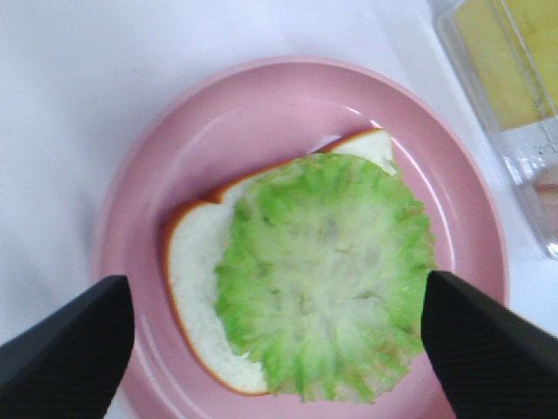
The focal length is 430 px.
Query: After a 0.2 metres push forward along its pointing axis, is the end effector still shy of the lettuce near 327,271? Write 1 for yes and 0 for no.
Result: 0
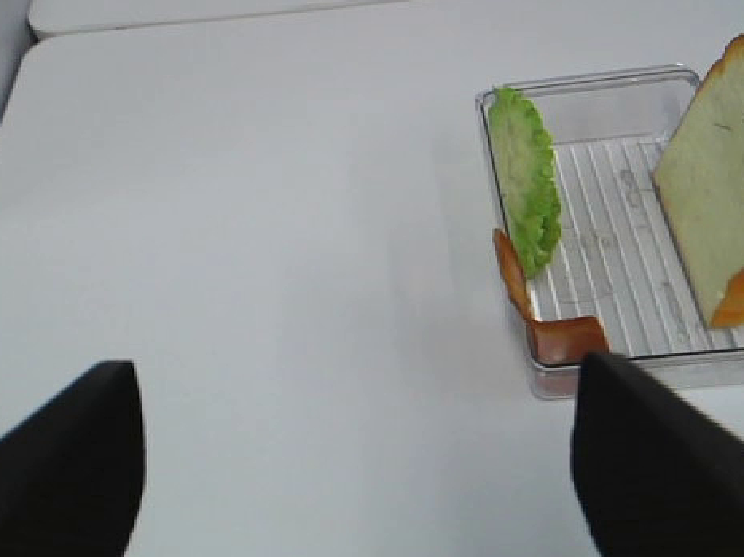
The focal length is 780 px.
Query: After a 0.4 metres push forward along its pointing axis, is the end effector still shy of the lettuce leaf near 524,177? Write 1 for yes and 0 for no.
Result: 0
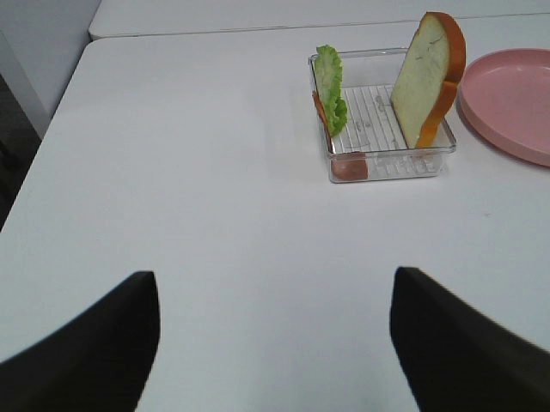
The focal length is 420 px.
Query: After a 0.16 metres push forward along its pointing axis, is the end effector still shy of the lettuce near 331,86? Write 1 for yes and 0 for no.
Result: 1
